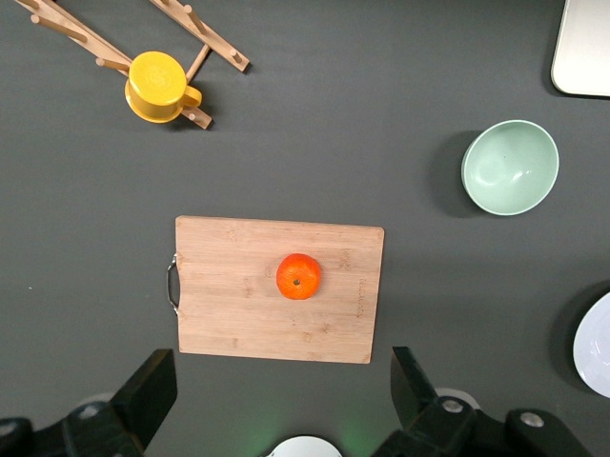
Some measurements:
* **the orange at column 299, row 271 fingertip range (cm):** 38.1
